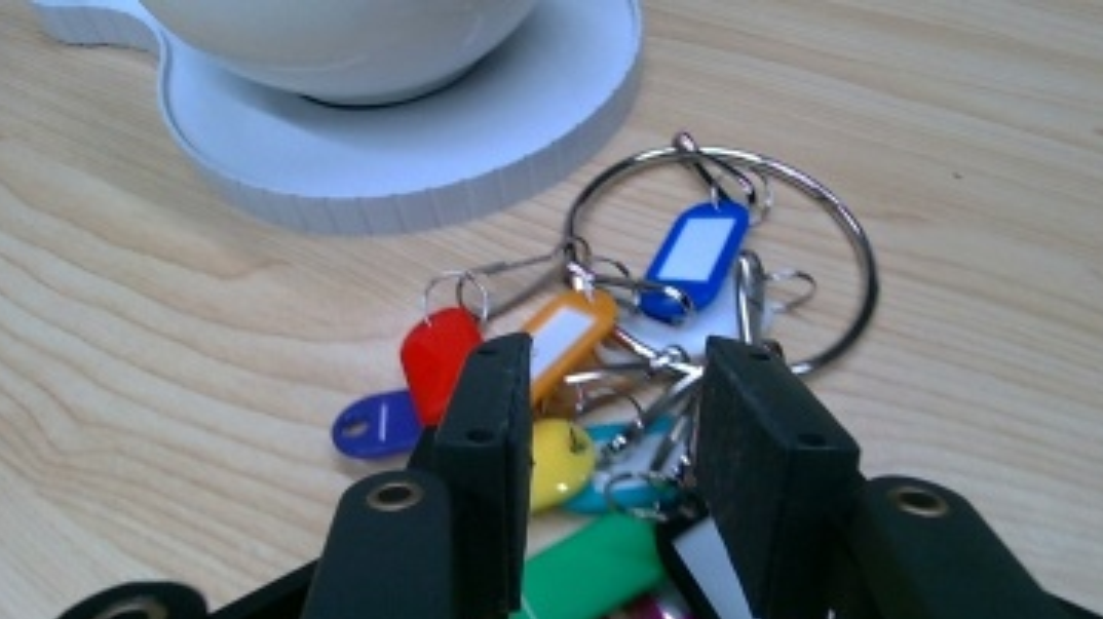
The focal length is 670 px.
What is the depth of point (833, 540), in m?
0.08
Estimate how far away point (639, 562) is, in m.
0.14
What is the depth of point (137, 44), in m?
0.26
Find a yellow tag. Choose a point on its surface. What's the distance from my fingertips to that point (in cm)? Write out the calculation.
Where the fingertips would meet: pixel (615, 420), depth ≈ 11.2 cm
Yellow tag: pixel (559, 460), depth ≈ 14.9 cm
Ahead = object depth - fingertip depth = 14.9 - 11.2 = 3.7 cm
Right of the fingertips ≈ -0.9 cm
Down from the fingertips ≈ 1.2 cm
Total distance = √(ahead² + right² + down²) = √(3.7² + (-0.9)² + 1.2²) = 4.0 cm
